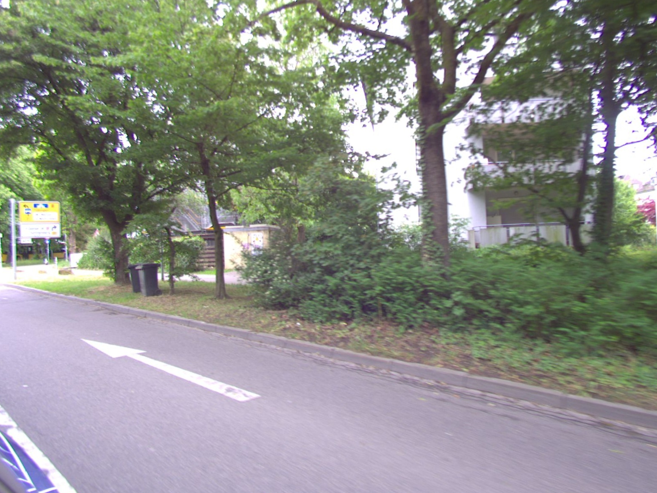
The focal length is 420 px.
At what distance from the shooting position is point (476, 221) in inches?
771

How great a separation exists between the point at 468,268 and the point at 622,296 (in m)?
1.95

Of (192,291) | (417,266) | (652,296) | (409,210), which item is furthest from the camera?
(192,291)

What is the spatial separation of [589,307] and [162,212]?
1419 centimetres

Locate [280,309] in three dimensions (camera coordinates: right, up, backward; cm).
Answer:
(-98, -127, -881)

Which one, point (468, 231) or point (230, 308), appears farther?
point (468, 231)

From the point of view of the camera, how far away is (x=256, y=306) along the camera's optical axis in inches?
394

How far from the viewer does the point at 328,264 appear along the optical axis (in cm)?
747

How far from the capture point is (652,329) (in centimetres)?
400

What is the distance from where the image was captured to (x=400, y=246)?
24.7 feet

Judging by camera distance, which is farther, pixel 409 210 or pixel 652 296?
pixel 409 210

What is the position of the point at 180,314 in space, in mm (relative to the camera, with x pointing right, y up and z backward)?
(-3478, -1558, -10160)

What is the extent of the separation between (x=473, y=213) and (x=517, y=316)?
15198 mm

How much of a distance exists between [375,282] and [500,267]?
211cm

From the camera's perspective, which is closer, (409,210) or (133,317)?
(409,210)

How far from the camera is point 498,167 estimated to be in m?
7.80

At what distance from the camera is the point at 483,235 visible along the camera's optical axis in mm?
18570

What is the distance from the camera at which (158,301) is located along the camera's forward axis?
12.2 metres

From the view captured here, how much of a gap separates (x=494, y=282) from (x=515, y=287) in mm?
308

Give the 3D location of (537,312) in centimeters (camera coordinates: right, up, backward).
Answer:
(253, -78, -499)

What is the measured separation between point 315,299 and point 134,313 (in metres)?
5.50

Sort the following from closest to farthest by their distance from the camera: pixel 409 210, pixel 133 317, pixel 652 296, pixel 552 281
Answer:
pixel 652 296 → pixel 552 281 → pixel 409 210 → pixel 133 317

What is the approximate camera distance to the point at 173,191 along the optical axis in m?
15.7
